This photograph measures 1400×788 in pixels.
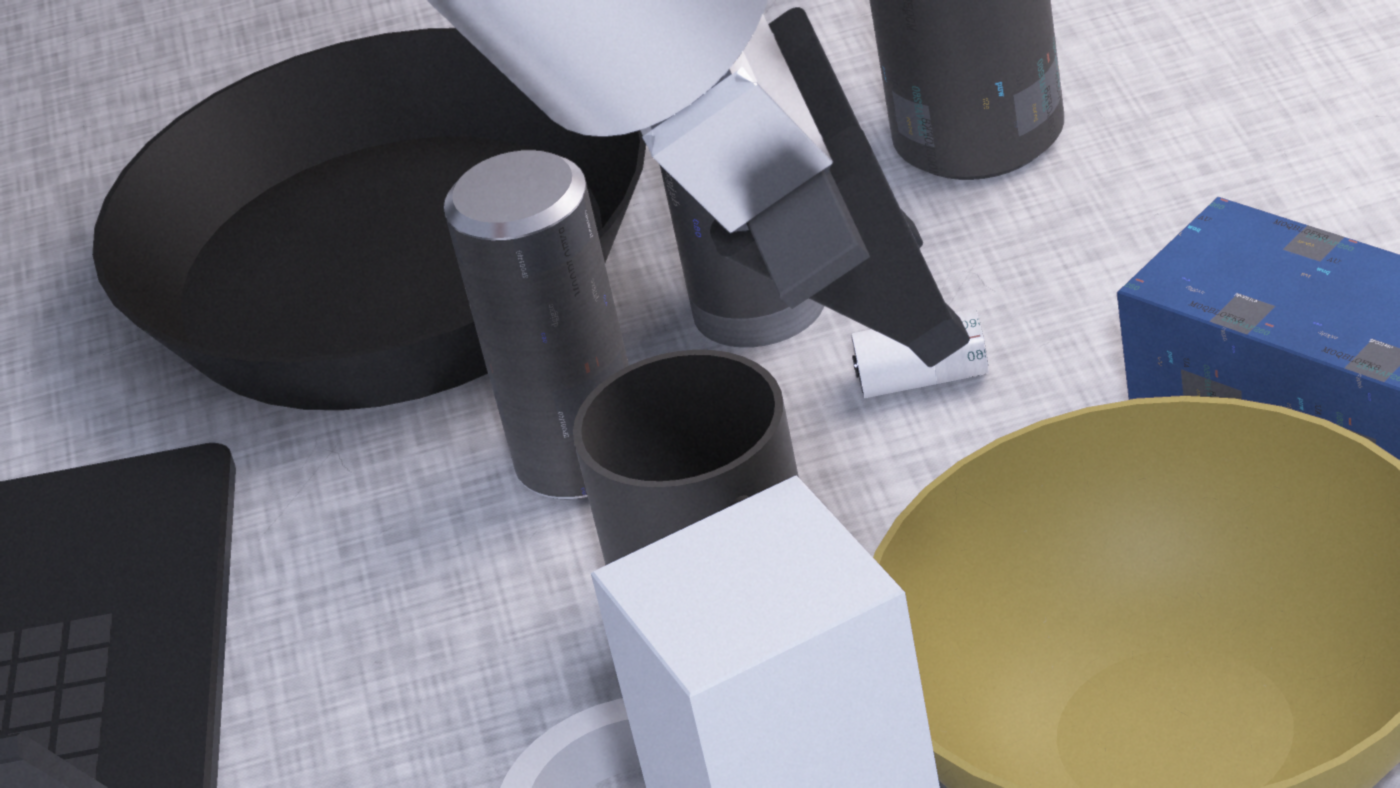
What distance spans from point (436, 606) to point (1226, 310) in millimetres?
314

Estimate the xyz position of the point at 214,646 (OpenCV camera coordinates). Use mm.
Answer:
(-181, 94, 1187)

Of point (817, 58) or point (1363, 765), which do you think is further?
point (1363, 765)

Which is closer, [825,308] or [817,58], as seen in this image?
[817,58]

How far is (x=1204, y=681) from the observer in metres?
1.095

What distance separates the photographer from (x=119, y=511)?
4.130 ft

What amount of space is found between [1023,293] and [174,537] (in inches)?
13.86

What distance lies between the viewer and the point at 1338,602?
3.579ft

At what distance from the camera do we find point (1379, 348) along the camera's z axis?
3.640 feet

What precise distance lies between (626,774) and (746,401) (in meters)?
0.140

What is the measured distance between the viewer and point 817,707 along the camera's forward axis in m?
0.876

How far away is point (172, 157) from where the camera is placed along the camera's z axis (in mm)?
1410

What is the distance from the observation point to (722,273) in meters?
1.269

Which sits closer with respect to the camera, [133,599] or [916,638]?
[916,638]

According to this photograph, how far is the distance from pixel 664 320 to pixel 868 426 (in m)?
0.119

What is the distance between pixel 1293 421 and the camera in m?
1.095

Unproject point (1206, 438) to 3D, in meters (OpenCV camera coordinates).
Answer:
(0.177, 0.016, 1.115)
